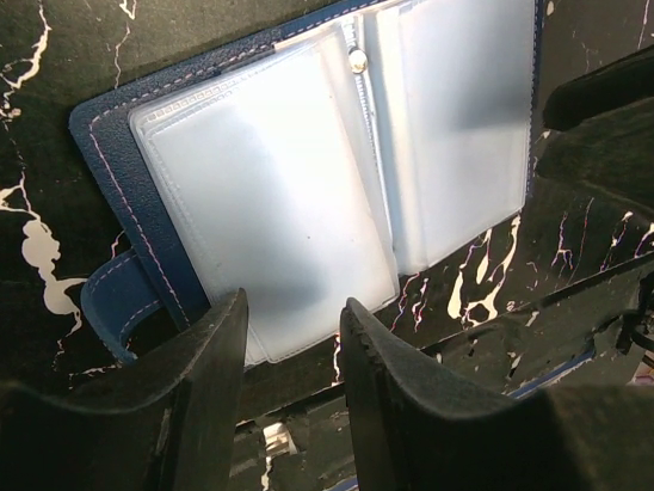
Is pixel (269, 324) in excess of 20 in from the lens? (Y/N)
N
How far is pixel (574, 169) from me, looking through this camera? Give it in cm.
Depth: 13.7 cm.
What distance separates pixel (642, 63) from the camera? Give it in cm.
About 15.5 cm.
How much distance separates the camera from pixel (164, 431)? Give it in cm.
Roughly 6.2 cm from the viewpoint.
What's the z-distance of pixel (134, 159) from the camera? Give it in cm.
It's 11.3 cm away.
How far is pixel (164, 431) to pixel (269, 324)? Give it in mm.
Just about 93 mm.
